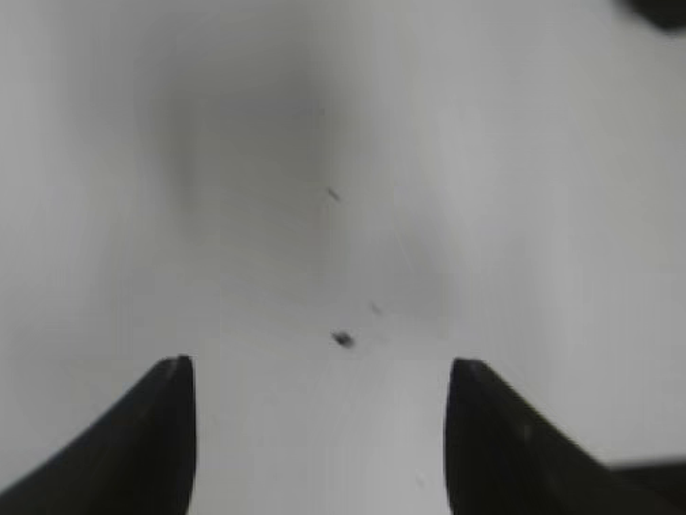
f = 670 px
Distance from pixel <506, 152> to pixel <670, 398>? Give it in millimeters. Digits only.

80

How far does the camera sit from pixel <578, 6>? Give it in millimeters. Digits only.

171

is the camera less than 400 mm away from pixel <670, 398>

yes

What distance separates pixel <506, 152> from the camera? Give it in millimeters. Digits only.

176

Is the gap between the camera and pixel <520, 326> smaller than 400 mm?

yes

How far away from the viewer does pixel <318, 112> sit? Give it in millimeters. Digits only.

172

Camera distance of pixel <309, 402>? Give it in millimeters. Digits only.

184

